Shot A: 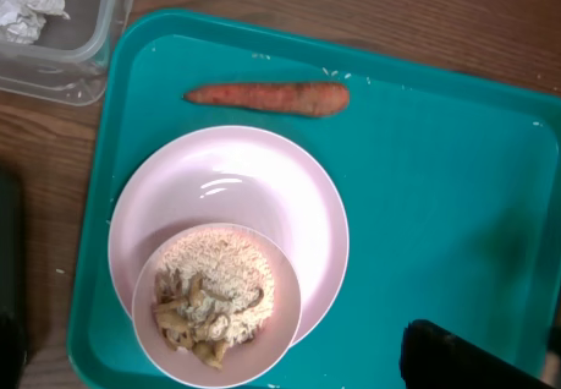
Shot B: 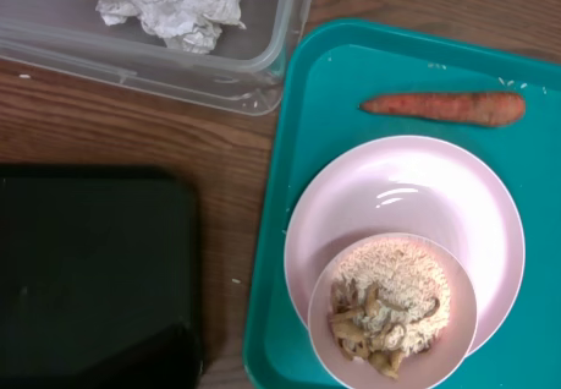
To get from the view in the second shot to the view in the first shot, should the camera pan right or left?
right
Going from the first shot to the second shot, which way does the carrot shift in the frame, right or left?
right
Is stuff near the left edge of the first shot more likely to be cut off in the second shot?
no
